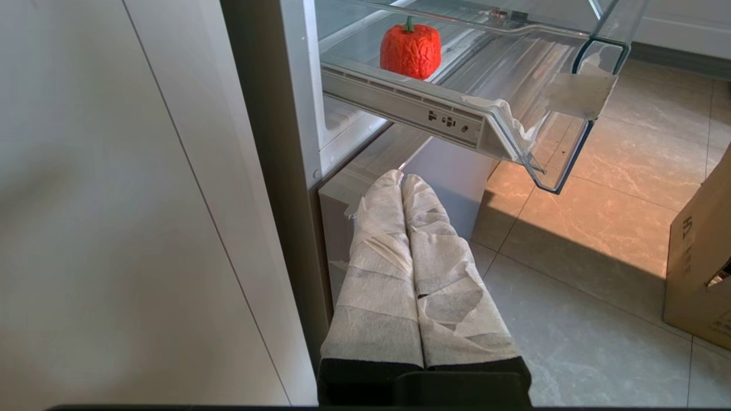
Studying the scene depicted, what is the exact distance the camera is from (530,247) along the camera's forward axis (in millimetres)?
1366

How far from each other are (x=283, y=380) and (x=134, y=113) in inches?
20.56

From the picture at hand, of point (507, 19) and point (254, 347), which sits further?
point (507, 19)

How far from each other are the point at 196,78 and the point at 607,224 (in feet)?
5.086

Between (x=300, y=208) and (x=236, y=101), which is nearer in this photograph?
(x=236, y=101)

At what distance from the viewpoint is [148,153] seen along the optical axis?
0.909 ft

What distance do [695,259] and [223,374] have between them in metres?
1.296

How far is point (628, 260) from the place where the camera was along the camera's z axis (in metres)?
1.330

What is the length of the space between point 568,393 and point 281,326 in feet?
2.901

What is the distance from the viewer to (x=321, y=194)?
0.430m

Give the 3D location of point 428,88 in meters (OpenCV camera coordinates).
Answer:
(0.060, -0.114, 0.374)

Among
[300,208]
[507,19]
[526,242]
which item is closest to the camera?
[300,208]

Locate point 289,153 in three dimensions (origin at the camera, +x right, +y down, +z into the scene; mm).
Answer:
(-80, -55, 404)

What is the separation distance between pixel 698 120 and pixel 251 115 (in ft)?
7.566

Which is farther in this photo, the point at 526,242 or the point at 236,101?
the point at 526,242

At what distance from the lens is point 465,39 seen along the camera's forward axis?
0.600m

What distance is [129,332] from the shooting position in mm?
332

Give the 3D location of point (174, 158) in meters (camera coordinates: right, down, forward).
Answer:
(-0.147, -0.036, 0.296)

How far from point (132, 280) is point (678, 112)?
242.6 centimetres

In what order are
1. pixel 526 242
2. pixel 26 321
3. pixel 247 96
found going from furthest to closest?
pixel 526 242 → pixel 247 96 → pixel 26 321

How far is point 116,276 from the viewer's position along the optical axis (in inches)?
11.70

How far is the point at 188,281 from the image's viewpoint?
0.365 m

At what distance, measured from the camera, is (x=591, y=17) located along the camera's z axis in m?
0.631
